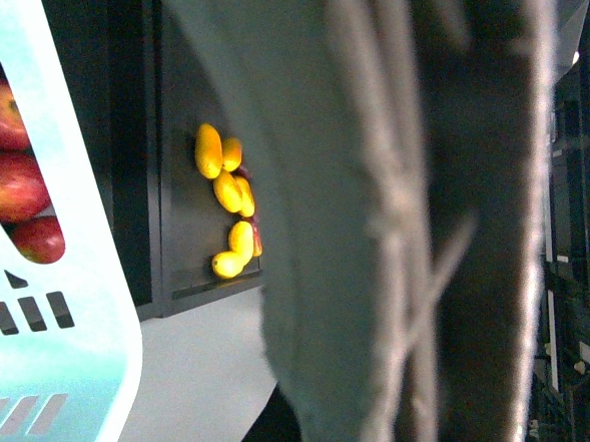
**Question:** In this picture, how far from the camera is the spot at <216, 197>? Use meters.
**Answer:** Its depth is about 0.835m.

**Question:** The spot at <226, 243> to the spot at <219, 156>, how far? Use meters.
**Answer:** roughly 0.185m

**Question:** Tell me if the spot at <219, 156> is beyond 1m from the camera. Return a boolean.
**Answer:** false

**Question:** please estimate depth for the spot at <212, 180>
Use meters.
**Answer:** Estimated at 0.823m.

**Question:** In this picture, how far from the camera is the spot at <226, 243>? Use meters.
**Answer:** About 0.861m.

